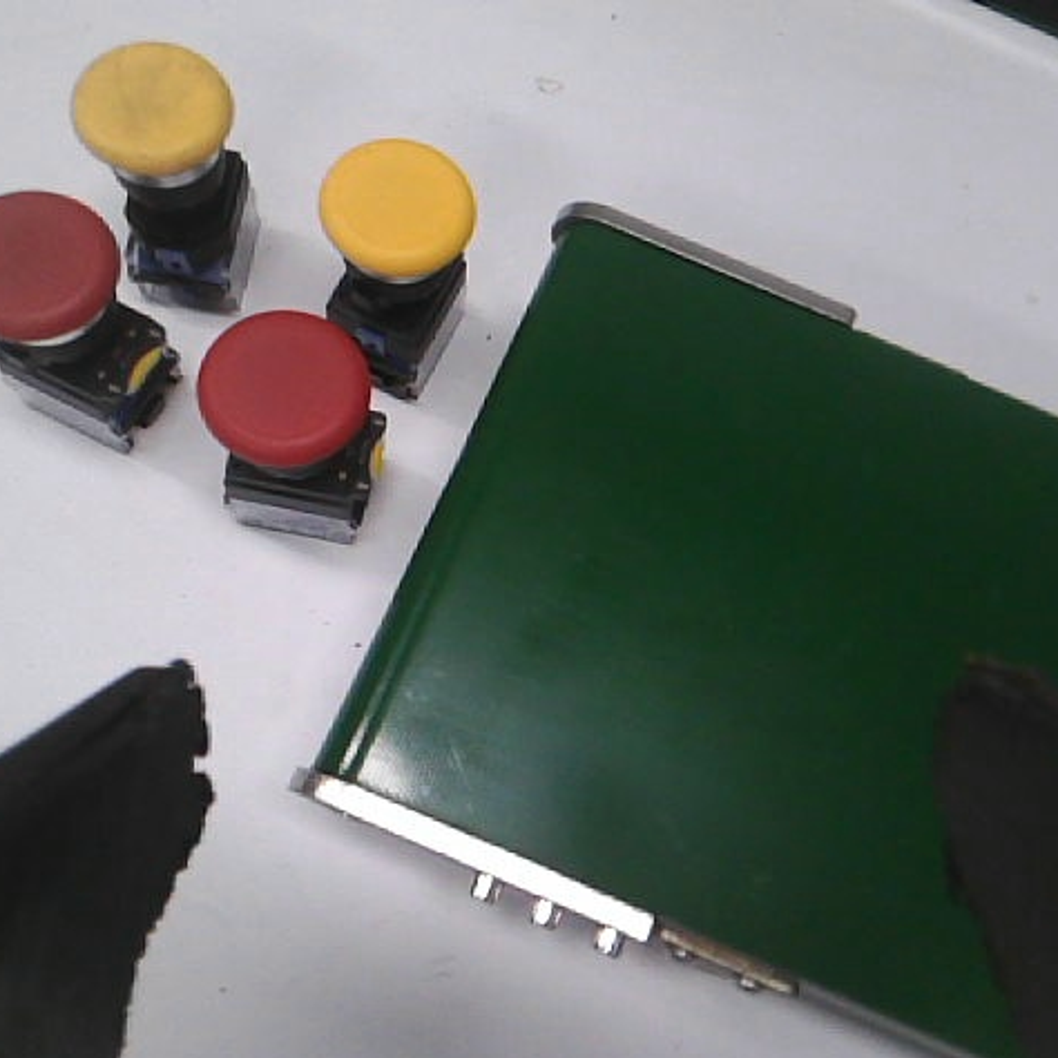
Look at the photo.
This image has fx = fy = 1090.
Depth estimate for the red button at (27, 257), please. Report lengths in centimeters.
25.0
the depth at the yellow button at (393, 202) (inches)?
10.6
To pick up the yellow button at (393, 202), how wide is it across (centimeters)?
3.7
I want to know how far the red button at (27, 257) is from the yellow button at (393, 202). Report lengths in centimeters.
8.4
